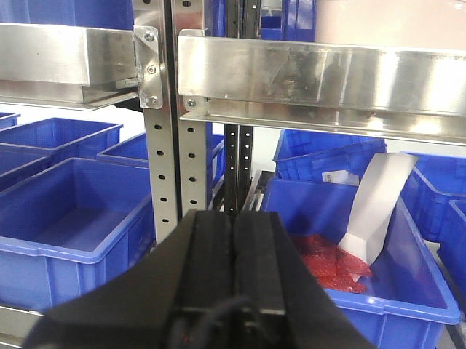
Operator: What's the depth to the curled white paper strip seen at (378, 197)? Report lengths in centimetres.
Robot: About 88.8 centimetres.
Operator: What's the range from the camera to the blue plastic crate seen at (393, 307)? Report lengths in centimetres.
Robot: About 58.8 centimetres.
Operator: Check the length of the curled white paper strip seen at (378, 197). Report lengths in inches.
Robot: About 10.9 inches.
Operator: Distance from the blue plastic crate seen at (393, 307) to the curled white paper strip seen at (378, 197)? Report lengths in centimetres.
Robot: About 35.0 centimetres.
